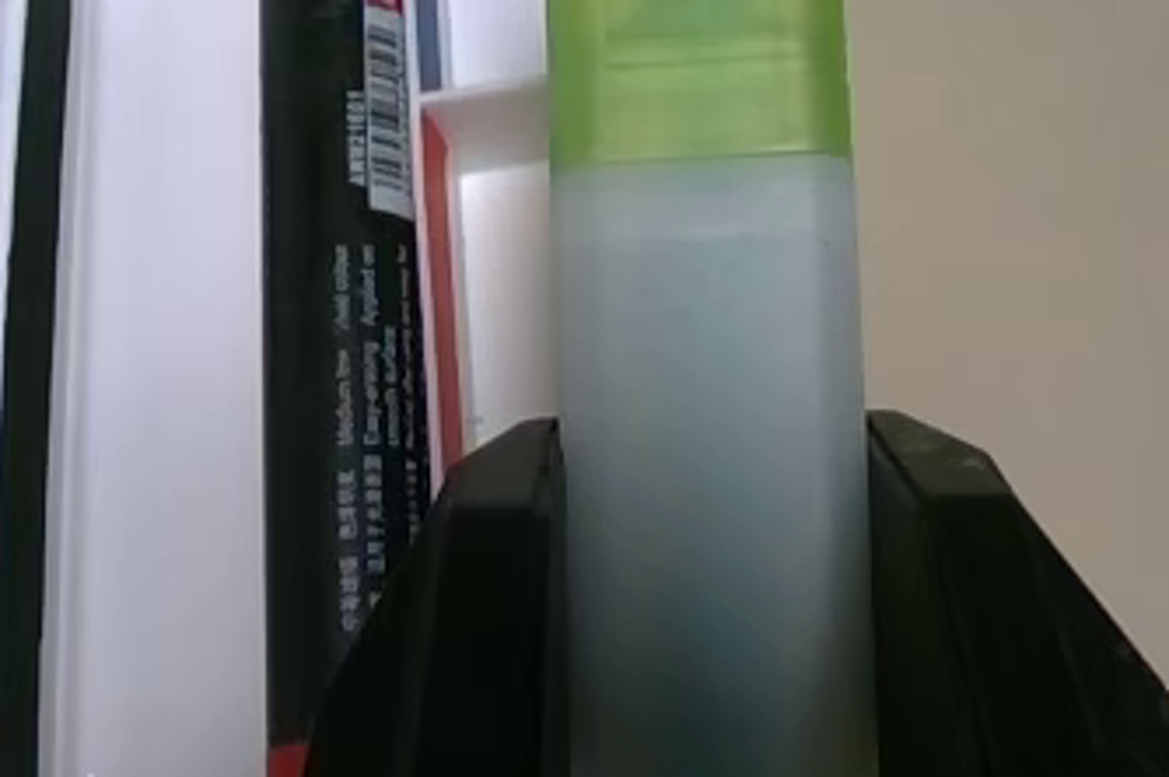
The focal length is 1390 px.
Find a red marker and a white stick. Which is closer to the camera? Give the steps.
Red marker: pixel (344, 358), depth ≈ 14.0 cm
White stick: pixel (712, 519), depth ≈ 10.6 cm
Compare the depths: 10.6 < 14.0
Closer: white stick
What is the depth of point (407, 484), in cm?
13.7
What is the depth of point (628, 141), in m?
0.110
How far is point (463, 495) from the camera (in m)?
0.102
